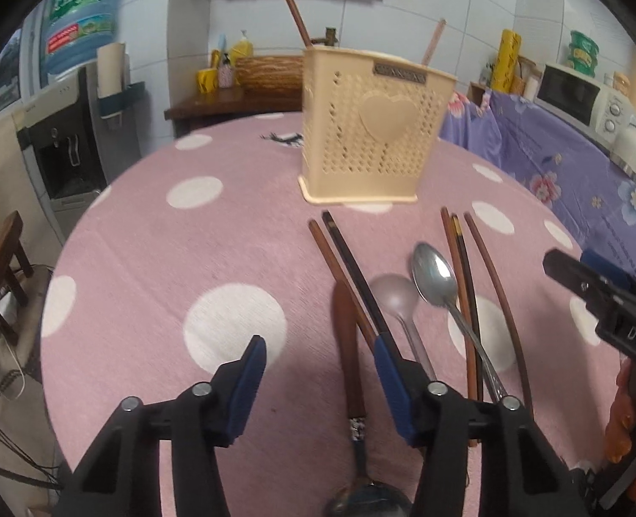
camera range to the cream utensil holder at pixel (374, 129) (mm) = 211
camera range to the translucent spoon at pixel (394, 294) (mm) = 185
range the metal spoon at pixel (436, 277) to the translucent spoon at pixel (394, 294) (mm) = 35
